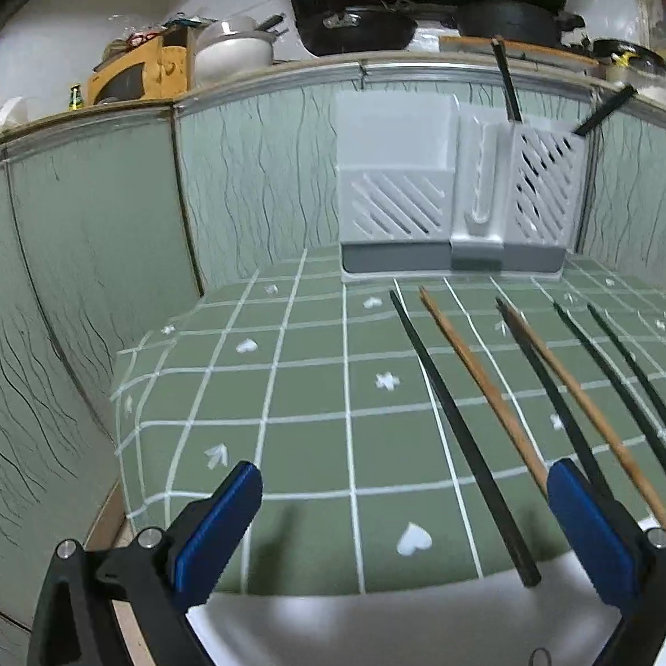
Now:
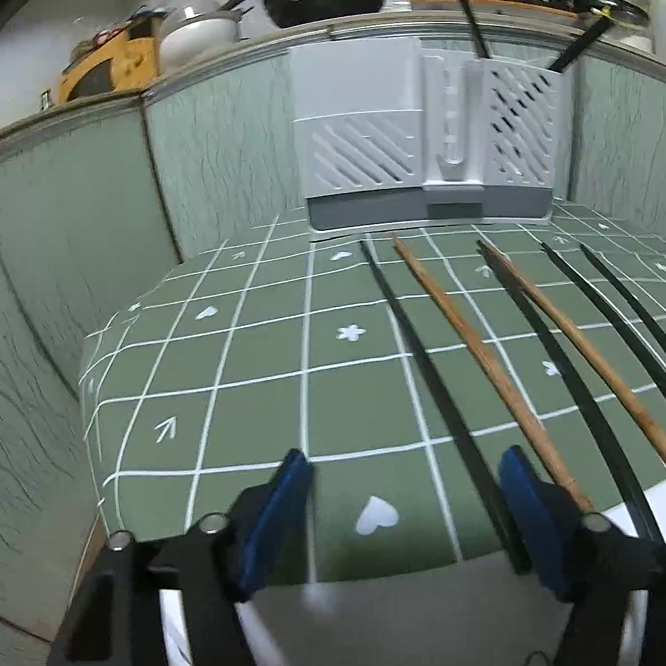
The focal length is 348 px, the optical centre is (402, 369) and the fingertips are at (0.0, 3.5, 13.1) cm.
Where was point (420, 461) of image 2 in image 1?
[449, 496]
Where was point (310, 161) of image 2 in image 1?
[347, 208]
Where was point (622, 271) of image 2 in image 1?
[623, 330]
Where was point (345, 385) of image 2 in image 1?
[383, 429]
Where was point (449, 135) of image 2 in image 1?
[477, 193]
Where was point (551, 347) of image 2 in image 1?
[558, 403]
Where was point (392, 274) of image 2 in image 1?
[421, 326]
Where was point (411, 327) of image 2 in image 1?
[440, 379]
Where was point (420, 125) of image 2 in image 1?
[451, 183]
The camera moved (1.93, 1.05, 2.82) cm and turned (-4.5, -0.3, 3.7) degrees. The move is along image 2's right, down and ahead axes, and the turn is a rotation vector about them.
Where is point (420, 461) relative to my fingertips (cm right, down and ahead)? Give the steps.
Same point in image 1: (449, 496)
Lens distortion: too large to triangulate
Estimated depth ~ 12.9 cm
Right of the camera = (x - centre x) * depth / focal length = (420 - 402) * 12.9 / 348 = 0.7 cm
Down from the camera = (y - centre y) * depth / focal length = (461 - 369) * 12.9 / 348 = 3.4 cm
Offset = (right, down, depth) - fingertips = (0.7, 3.4, 12.9) - (0.0, 3.5, 13.1) = (0.7, -0.1, -0.2) cm
Between the fingers? yes
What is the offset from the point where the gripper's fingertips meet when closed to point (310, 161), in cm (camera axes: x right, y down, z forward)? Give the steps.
Same point in image 1: (347, 208)
Lens distortion: too large to triangulate
Estimated depth ~ 23.9 cm
Right of the camera ~ -7.5 cm
Down from the camera ~ -16.9 cm
Offset = (right, down, depth) - fingertips = (-7.5, -16.9, 23.9) - (0.0, 3.5, 13.1) = (-7.5, -20.4, 10.8) cm
Between the fingers? no
